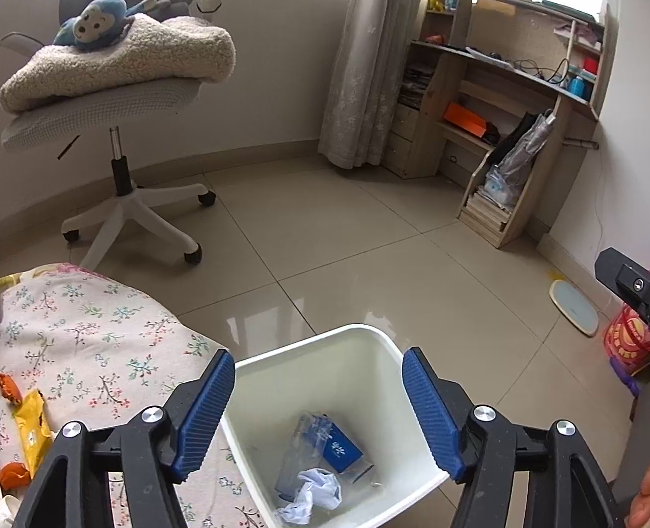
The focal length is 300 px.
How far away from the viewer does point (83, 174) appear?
89.7 cm

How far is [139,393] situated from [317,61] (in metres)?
1.441

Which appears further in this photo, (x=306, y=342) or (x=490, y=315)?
(x=490, y=315)

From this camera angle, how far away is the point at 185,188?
3.029ft

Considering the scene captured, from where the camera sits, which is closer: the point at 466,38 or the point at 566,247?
the point at 566,247

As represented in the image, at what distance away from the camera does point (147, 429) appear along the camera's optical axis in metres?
0.060

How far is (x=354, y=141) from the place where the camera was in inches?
49.12

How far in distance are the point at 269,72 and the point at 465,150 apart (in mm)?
1099

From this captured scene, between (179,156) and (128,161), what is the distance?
0.227 meters

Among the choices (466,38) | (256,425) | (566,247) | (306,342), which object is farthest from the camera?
(466,38)

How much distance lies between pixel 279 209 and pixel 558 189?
4.064 feet

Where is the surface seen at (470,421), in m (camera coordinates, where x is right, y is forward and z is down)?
(0.041, 0.069, 0.043)

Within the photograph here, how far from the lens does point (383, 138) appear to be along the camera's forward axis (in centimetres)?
133.4

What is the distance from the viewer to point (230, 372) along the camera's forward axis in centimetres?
10.3

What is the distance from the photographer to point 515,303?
2.845ft

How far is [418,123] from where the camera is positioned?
1.270 metres

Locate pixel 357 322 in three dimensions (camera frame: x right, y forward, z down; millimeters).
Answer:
(80, 732, 143)
